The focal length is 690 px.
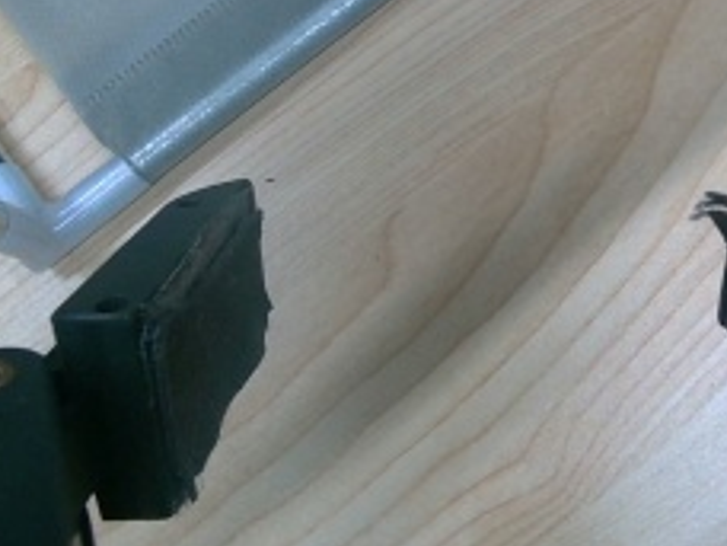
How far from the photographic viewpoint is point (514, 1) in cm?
18.1

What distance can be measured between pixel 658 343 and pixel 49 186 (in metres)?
0.162

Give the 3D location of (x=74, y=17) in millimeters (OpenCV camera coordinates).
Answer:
(-78, -70, 196)

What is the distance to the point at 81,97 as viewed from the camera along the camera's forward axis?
0.192 meters

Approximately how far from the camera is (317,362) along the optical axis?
176 millimetres

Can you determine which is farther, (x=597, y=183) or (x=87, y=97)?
(x=87, y=97)

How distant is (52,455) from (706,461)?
5.75 inches

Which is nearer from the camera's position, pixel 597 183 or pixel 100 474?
pixel 100 474

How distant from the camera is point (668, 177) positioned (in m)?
0.168

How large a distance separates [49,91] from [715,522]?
204 mm

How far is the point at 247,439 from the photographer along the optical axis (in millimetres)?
176

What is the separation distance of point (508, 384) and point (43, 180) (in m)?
0.133

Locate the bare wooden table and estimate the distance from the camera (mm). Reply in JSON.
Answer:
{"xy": [540, 148], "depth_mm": 174}

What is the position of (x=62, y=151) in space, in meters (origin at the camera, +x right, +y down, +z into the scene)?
(-0.079, -0.033, 0.194)

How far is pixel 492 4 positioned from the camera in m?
0.181

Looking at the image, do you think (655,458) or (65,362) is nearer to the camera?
(65,362)

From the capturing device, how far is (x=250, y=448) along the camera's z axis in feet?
0.577

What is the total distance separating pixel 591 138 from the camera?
6.79 inches
